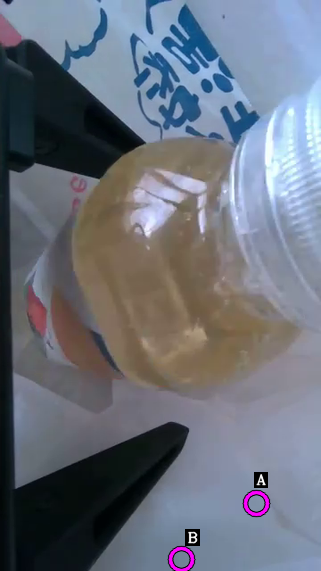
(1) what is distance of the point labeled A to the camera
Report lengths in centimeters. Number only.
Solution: 21.4
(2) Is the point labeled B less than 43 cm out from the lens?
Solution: yep
